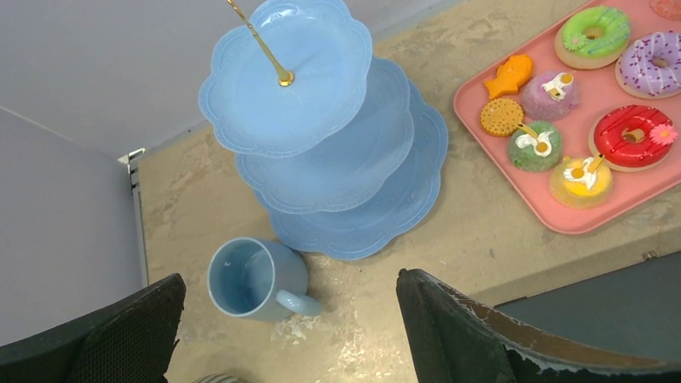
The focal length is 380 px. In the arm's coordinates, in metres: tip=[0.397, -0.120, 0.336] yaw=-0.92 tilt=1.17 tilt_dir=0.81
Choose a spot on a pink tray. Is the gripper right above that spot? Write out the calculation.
Pink tray: pixel (641, 185)
Where the gripper would land: (408, 314)
Error right in the picture: about 0.244 m
Error up in the picture: about 0.121 m
Picture right, in the arm's axes = (cos(yaw), sin(yaw)) = (cos(-0.92), sin(-0.92)) = (0.606, -0.796)
Picture up, in the arm's axes = (-sin(yaw), cos(yaw)) = (0.796, 0.606)
Move = error right * picture right + error up * picture up = 0.244 * (0.606, -0.796) + 0.121 * (0.796, 0.606) = (0.244, -0.121) m
Target = tip + move = (0.397, -0.120) + (0.244, -0.121) = (0.641, -0.241) m
Distance to move = sqrt(0.244^2 + (-0.121)^2) = 0.272 m
Lined up (within 0.02 m)? 0.272 >= 0.02, so no
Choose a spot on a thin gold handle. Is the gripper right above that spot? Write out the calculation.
Thin gold handle: pixel (284, 74)
Where the gripper would land: (408, 314)
Error right in the picture: about -0.059 m
Error up in the picture: about 0.186 m
Picture right, in the arm's axes = (cos(yaw), sin(yaw)) = (cos(-0.92), sin(-0.92)) = (0.606, -0.796)
Picture up, in the arm's axes = (-sin(yaw), cos(yaw)) = (0.796, 0.606)
Move = error right * picture right + error up * picture up = -0.059 * (0.606, -0.796) + 0.186 * (0.796, 0.606) = (0.112, 0.160) m
Target = tip + move = (0.397, -0.120) + (0.112, 0.160) = (0.509, 0.040) m
Distance to move = sqrt(0.112^2 + 0.160^2) = 0.195 m
Lined up (within 0.02 m)? 0.195 >= 0.02, so no
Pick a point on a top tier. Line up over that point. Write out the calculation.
Top tier: pixel (271, 119)
Where the gripper would land: (408, 314)
Error right in the picture: about -0.075 m
Error up in the picture: about 0.150 m
Picture right, in the arm's axes = (cos(yaw), sin(yaw)) = (cos(-0.92), sin(-0.92)) = (0.606, -0.796)
Picture up, in the arm's axes = (-sin(yaw), cos(yaw)) = (0.796, 0.606)
Move = error right * picture right + error up * picture up = -0.075 * (0.606, -0.796) + 0.150 * (0.796, 0.606) = (0.074, 0.151) m
Target = tip + move = (0.397, -0.120) + (0.074, 0.151) = (0.471, 0.031) m
Distance to move = sqrt(0.074^2 + 0.151^2) = 0.168 m
Lined up before moving (within 0.02 m)? 0.168 >= 0.02, so no
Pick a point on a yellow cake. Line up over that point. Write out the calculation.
Yellow cake: pixel (579, 185)
Where the gripper would land: (408, 314)
Error right in the picture: about 0.183 m
Error up in the picture: about 0.120 m
Picture right, in the arm's axes = (cos(yaw), sin(yaw)) = (cos(-0.92), sin(-0.92)) = (0.606, -0.796)
Picture up, in the arm's axes = (-sin(yaw), cos(yaw)) = (0.796, 0.606)
Move = error right * picture right + error up * picture up = 0.183 * (0.606, -0.796) + 0.120 * (0.796, 0.606) = (0.206, -0.073) m
Target = tip + move = (0.397, -0.120) + (0.206, -0.073) = (0.603, -0.193) m
Distance to move = sqrt(0.206^2 + (-0.073)^2) = 0.219 m
Lined up before moving (within 0.02 m)? 0.219 >= 0.02, so no
